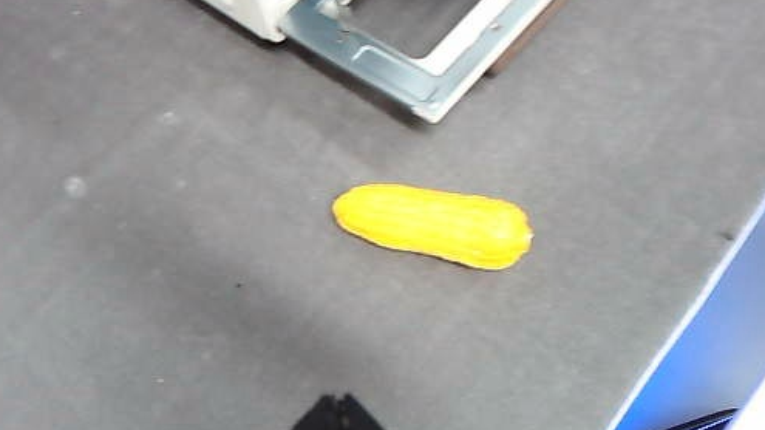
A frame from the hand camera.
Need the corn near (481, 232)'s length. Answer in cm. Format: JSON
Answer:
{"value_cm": 13.5}
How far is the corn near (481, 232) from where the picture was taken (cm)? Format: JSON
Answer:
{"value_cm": 44.2}
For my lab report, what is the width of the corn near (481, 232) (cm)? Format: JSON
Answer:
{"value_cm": 4.2}
